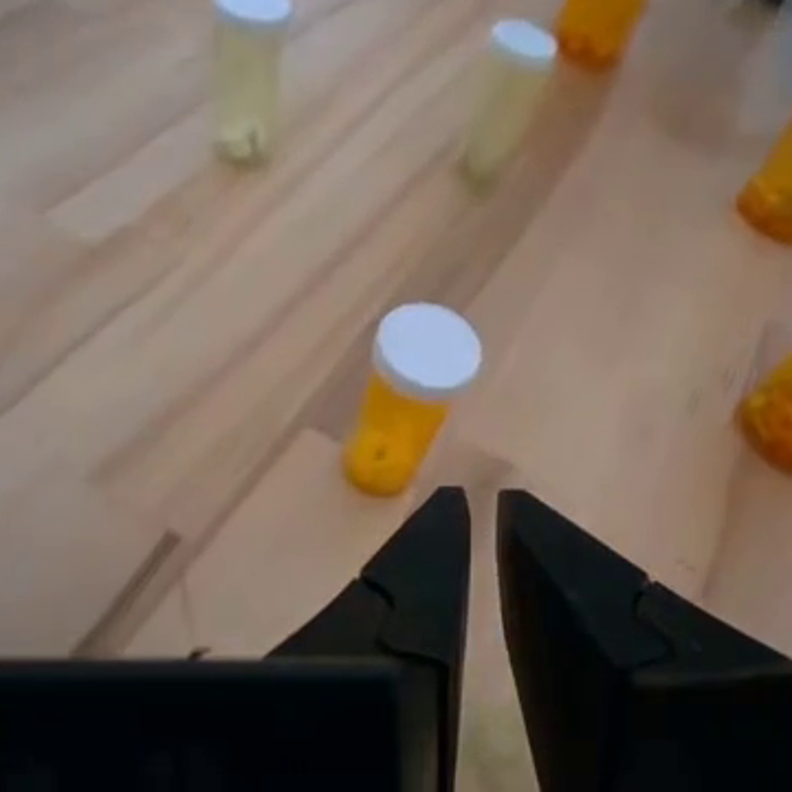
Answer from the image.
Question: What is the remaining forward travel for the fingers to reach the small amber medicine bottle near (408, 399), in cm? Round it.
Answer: roughly 7 cm

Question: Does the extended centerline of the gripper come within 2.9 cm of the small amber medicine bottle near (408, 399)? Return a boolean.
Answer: true

